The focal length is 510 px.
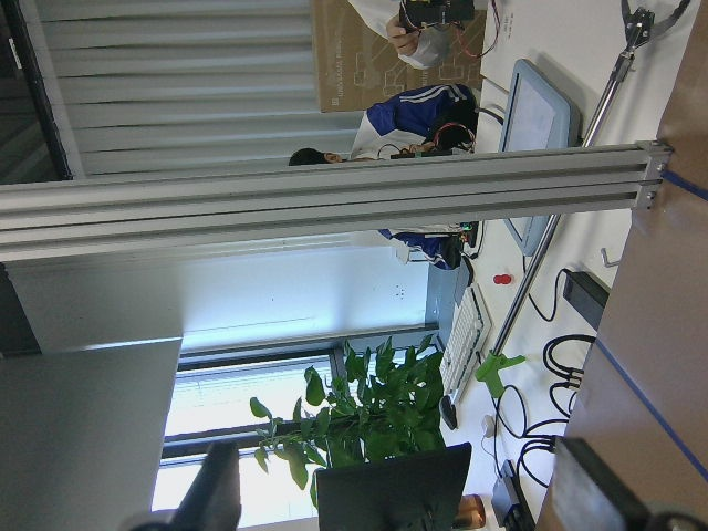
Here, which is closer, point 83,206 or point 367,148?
point 83,206

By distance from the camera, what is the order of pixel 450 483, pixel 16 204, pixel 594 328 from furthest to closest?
1. pixel 450 483
2. pixel 594 328
3. pixel 16 204

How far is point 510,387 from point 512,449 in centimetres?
14.5

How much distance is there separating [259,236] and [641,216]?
1.339ft

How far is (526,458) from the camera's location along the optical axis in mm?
999

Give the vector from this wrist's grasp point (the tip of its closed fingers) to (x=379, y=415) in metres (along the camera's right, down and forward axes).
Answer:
(0.131, 0.845, 2.939)

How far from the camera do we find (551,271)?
36.18 inches

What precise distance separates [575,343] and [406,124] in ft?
3.11

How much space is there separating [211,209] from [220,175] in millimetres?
32

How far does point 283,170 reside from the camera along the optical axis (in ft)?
1.55

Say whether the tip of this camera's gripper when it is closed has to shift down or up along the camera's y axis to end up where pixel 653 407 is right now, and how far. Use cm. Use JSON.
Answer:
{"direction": "down", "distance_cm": 10.2}

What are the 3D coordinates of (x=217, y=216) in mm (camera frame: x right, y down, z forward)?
(-127, -45, 469)

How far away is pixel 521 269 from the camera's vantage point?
1.03 m

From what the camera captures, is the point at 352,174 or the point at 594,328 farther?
the point at 594,328

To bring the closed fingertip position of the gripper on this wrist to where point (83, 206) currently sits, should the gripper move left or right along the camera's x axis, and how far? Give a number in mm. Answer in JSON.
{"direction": "left", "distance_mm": 252}

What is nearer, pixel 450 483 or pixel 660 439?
pixel 660 439

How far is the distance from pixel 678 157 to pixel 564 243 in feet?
1.24

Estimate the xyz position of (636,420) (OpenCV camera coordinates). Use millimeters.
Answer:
(331, 184, 606)

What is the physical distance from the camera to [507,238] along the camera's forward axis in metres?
1.09

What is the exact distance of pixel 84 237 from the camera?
0.46 metres

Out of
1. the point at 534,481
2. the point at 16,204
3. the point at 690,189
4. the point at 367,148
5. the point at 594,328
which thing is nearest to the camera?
the point at 16,204

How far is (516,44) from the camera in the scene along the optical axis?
978mm

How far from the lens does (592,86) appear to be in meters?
0.75

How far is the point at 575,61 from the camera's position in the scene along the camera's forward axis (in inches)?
31.04

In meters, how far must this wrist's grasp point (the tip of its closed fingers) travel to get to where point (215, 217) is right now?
0.35

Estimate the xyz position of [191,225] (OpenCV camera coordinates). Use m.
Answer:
(-0.150, -0.037, 0.470)

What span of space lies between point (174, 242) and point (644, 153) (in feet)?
1.51
